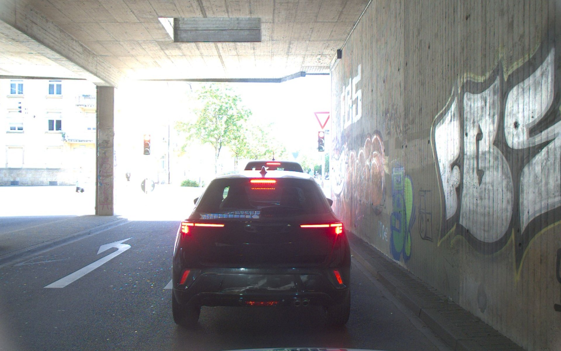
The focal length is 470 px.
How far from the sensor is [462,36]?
17.5 feet

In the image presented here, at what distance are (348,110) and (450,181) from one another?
7.27m

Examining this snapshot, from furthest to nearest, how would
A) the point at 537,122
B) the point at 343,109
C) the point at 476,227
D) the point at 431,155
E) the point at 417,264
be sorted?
the point at 343,109 > the point at 417,264 > the point at 431,155 > the point at 476,227 > the point at 537,122

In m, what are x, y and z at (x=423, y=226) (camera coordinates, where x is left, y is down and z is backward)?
(-1.95, 0.72, -6.64)

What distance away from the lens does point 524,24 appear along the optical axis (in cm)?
408

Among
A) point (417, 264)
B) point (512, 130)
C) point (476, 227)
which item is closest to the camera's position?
point (512, 130)

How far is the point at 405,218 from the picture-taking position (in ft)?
24.7

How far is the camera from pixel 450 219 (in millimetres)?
5657

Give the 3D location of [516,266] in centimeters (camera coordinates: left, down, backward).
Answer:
(-207, 79, -422)

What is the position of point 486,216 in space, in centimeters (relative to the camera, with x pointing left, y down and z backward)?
(-203, 42, -475)

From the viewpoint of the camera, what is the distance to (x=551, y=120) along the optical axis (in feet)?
12.1

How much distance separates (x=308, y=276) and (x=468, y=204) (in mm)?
2023

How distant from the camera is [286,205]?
438 cm

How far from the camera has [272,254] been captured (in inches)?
168

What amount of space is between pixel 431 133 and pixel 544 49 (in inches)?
102

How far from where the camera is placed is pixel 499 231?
14.7 feet

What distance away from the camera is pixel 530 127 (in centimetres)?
399

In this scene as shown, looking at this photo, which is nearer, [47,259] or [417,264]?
[417,264]

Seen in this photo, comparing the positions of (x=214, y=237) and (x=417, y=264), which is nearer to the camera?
(x=214, y=237)

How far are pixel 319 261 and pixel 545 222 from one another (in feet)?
6.31

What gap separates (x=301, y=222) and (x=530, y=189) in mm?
1975

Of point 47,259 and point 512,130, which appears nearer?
point 512,130

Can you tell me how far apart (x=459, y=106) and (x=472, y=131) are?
18.1 inches
